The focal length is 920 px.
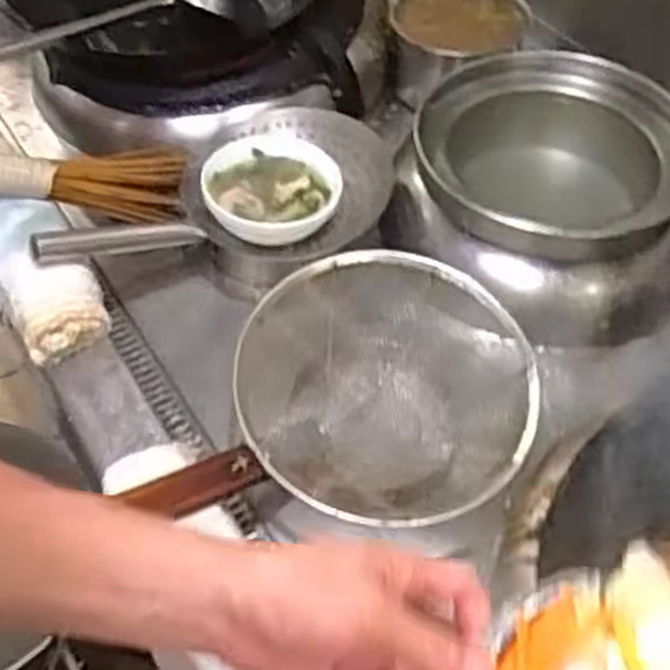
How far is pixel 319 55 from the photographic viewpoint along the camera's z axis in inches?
46.06

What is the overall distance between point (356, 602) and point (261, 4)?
1.084 m

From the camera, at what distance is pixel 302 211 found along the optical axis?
42.68 inches

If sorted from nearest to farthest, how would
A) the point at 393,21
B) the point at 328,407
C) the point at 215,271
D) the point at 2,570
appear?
the point at 2,570
the point at 328,407
the point at 215,271
the point at 393,21

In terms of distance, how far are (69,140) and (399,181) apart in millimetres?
472

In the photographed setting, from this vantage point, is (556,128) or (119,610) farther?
(556,128)

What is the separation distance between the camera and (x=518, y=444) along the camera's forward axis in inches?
35.69

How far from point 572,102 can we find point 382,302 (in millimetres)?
374

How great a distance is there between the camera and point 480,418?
94.6 centimetres

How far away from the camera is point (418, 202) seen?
3.871 feet

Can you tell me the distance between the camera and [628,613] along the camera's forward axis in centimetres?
51.3

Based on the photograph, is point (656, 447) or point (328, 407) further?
point (328, 407)

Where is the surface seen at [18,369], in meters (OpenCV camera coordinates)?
(-0.647, 0.068, 1.822)

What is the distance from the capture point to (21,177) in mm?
1000

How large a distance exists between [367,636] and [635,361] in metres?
0.627

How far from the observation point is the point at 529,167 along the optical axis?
113.0 centimetres

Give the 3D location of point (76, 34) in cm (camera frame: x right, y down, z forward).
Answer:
(-33.3, -38.7, 111.5)

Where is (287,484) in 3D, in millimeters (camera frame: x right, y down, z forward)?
(-48, 136, 876)

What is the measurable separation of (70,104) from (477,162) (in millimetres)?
558

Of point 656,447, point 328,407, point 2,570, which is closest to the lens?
point 2,570

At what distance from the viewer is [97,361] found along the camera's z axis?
93.7 cm
